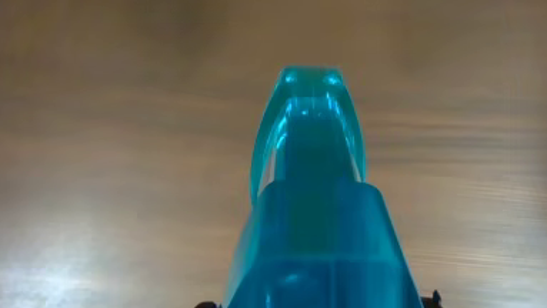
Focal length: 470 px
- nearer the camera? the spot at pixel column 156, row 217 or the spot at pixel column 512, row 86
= spot at pixel column 512, row 86
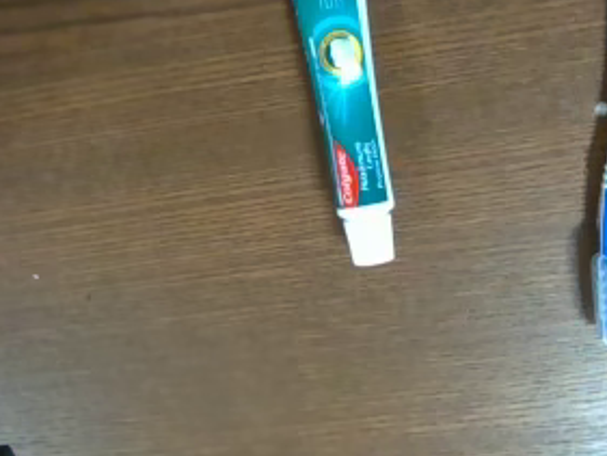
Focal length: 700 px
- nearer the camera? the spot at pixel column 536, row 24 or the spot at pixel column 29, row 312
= spot at pixel column 536, row 24
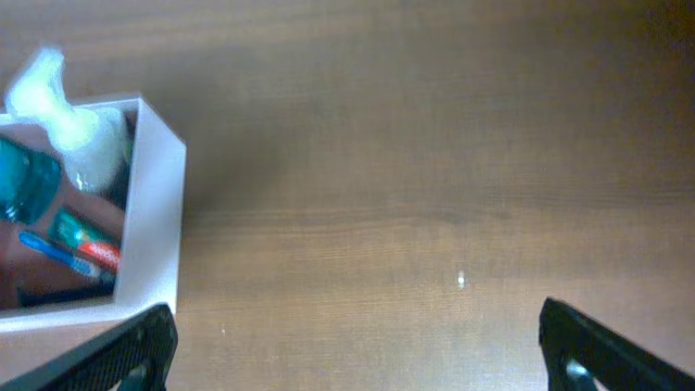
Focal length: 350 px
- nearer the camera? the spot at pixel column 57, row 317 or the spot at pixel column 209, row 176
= spot at pixel column 57, row 317
